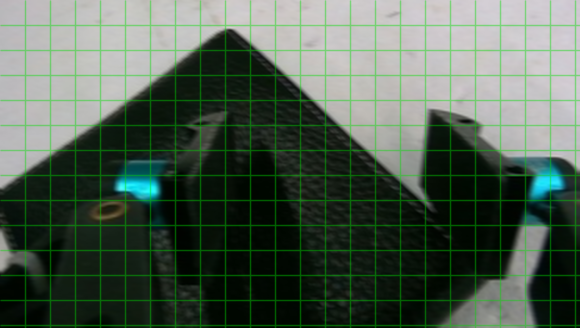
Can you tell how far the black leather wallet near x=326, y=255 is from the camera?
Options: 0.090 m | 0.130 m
0.090 m
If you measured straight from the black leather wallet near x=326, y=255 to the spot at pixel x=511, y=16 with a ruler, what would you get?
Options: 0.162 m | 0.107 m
0.107 m
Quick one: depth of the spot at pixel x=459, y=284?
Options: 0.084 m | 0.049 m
0.084 m
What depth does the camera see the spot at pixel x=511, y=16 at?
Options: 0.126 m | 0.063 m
0.126 m
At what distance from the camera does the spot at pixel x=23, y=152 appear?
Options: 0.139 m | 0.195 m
0.139 m
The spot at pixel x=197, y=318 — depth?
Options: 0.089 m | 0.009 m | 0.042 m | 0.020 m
0.089 m
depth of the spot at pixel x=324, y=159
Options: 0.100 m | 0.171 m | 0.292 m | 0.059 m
0.100 m
